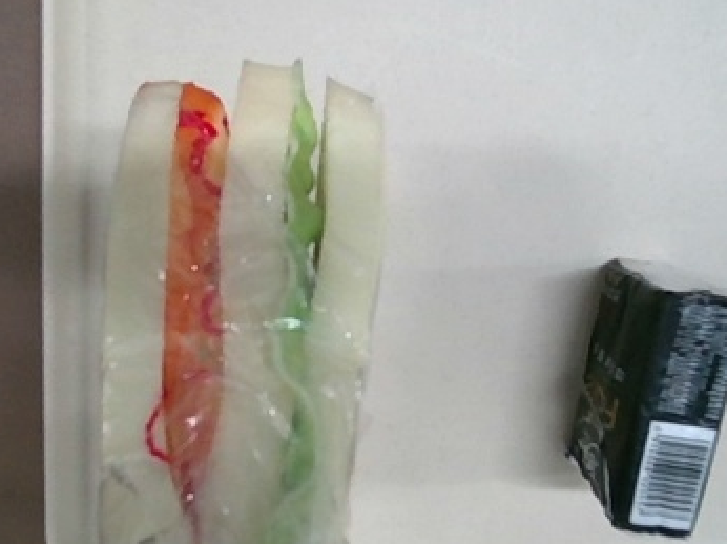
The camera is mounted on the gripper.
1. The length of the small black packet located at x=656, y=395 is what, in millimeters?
75
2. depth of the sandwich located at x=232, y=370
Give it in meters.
0.132
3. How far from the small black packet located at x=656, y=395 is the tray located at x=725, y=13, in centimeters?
13.0
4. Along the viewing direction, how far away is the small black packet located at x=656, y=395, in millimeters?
233
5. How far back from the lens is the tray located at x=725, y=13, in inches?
10.4
